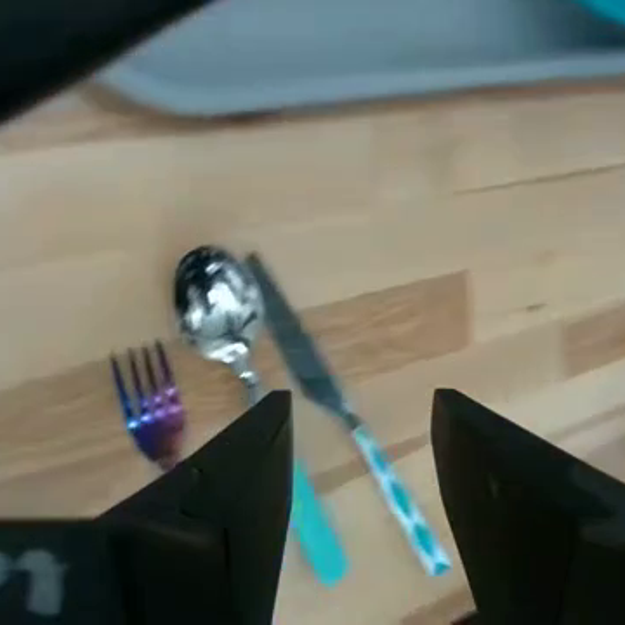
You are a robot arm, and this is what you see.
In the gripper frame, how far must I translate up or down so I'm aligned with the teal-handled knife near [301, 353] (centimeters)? down by 8 cm
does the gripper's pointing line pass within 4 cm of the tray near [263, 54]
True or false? false
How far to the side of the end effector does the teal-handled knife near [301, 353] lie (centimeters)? left by 2 cm
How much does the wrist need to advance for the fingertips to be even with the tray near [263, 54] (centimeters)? 19 cm
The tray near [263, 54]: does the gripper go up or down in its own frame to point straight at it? up
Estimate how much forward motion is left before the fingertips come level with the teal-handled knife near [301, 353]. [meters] 0.21 m
